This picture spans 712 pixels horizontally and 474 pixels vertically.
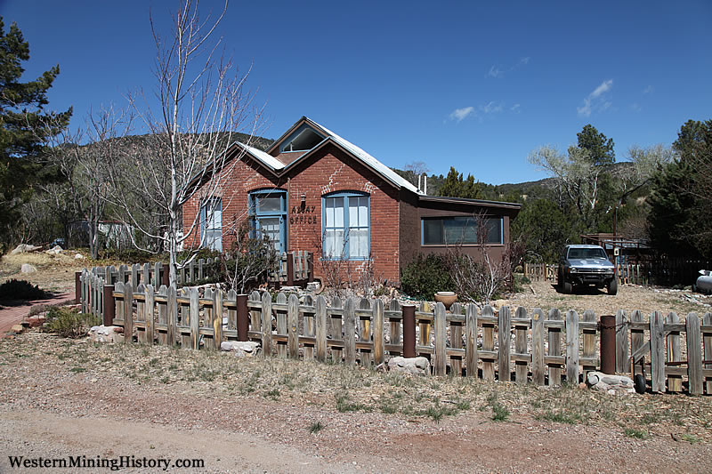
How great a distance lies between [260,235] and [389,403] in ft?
40.2

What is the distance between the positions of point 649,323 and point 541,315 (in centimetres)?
126

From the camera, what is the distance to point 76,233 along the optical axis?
110 ft

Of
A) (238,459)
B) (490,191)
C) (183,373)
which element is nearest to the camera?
(238,459)

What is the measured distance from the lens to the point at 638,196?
63.0m

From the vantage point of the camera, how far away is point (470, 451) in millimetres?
4203

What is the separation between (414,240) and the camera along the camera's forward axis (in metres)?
17.5

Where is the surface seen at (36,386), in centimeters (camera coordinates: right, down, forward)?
(-387, 182, 598)

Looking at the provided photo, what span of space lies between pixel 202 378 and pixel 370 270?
28.0 ft

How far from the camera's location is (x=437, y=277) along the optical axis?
15.1 meters

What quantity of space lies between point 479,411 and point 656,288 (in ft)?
60.7

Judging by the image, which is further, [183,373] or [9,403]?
[183,373]

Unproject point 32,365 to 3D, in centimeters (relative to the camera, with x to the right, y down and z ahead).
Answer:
(-454, 180, 691)

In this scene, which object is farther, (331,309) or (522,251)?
(522,251)

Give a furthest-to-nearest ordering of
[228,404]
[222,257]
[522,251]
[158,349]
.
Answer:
[522,251] → [222,257] → [158,349] → [228,404]

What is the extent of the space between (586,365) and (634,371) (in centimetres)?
54

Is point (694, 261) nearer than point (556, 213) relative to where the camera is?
Yes

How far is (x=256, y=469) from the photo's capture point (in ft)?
12.5

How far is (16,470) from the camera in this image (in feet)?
12.3

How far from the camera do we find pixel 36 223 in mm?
34031

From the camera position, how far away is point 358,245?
16.8 metres

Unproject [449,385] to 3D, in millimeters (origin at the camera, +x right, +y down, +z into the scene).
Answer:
(1186, 1877, 6223)

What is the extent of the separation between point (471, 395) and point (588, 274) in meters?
13.5
